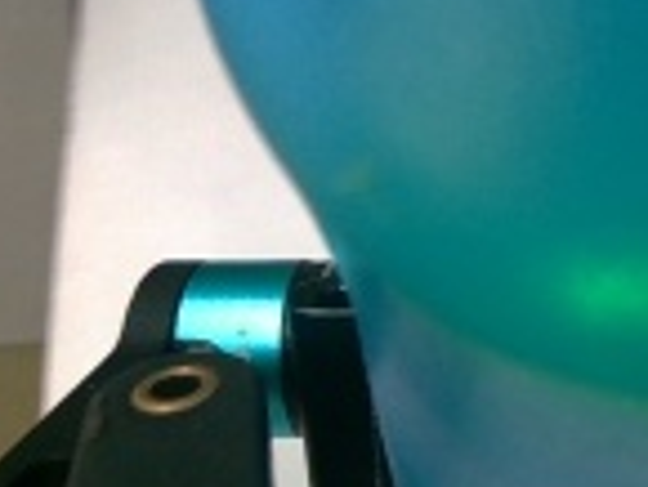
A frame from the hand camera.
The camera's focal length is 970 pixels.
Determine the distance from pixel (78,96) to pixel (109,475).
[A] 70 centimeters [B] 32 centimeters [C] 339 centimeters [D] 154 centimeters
B

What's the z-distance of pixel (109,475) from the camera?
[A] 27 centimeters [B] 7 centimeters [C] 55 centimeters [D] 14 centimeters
B

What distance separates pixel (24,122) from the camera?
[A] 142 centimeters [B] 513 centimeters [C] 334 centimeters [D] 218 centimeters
A

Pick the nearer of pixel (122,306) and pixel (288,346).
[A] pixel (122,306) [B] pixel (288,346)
B

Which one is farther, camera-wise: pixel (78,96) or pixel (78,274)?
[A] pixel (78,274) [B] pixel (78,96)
B

